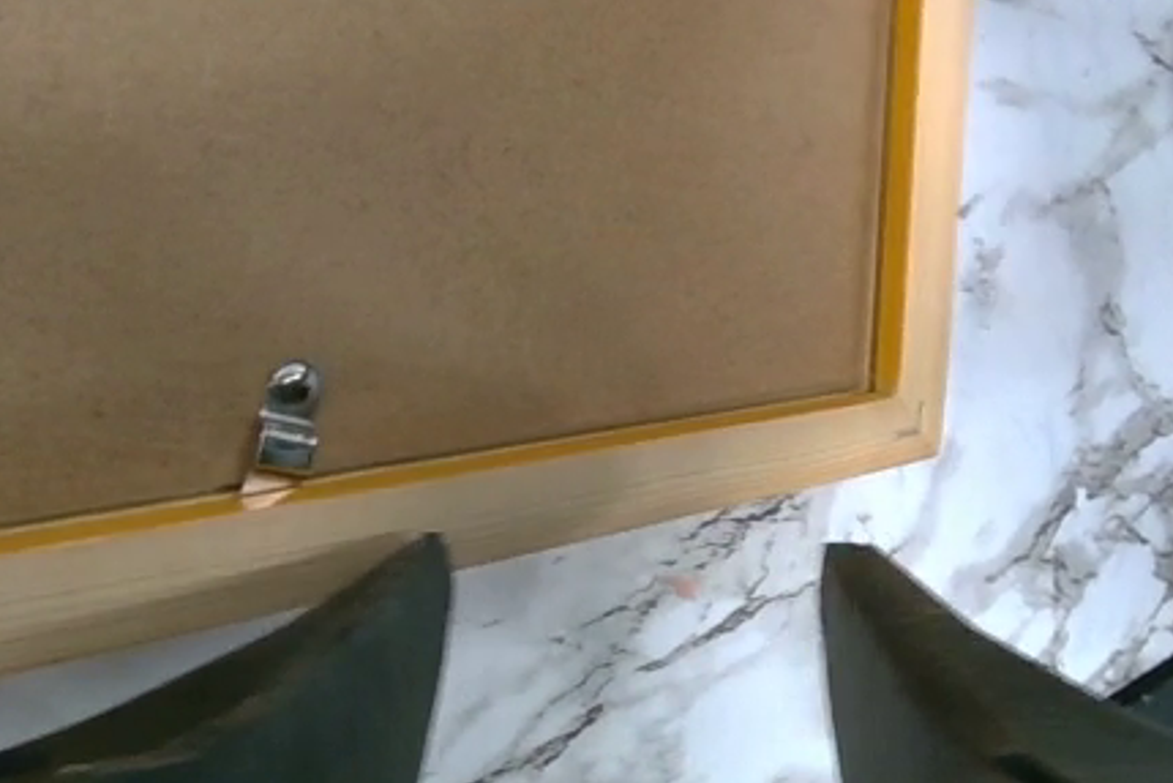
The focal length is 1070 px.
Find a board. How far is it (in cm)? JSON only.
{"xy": [525, 102], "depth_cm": 15.7}
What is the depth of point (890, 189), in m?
0.21
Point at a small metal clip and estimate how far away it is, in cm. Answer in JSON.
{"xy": [287, 437], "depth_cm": 14.3}
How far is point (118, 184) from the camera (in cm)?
12.6
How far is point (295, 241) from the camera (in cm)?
14.0
